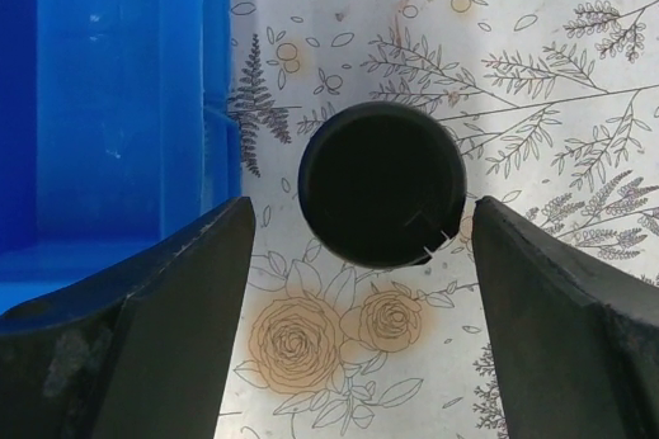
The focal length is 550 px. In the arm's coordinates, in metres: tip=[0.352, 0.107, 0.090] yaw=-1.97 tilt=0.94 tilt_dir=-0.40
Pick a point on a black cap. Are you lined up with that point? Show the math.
Black cap: at (382, 174)
Spot straight below the gripper: (360, 209)
Offset right in the image ≈ 0.006 m
Offset up in the image ≈ 0.009 m
Image right, in the arm's axes = (cos(yaw), sin(yaw)) = (cos(-1.97), sin(-1.97)) = (-0.389, -0.921)
Image up, in the arm's axes = (-sin(yaw), cos(yaw)) = (0.921, -0.389)
Move = offset right × image right + offset up × image up = 0.006 × (-0.389, -0.921) + 0.009 × (0.921, -0.389) = (0.006, -0.009) m
Target = tip + move = (0.352, 0.107) + (0.006, -0.009) = (0.358, 0.098) m
Length of the move = √(0.006² + (-0.009)²) = 0.011 m
Lined up (within 0.02 m)? 0.011 < 0.02, so yes
